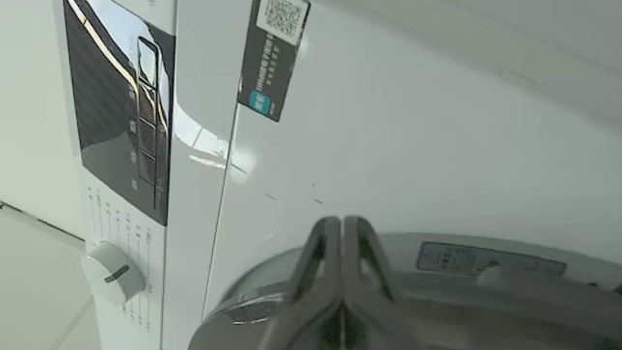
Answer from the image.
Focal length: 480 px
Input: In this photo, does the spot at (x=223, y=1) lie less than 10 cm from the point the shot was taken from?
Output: No.
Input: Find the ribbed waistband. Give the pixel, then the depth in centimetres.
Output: I can't answer that: there isn't a ribbed waistband in the photo.
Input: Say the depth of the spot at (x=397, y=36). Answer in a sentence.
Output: The photo places the spot at (x=397, y=36) at a depth of 20.4 cm.
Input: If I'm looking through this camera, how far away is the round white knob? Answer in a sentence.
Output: The distance between the lens and the round white knob is 40.8 cm.
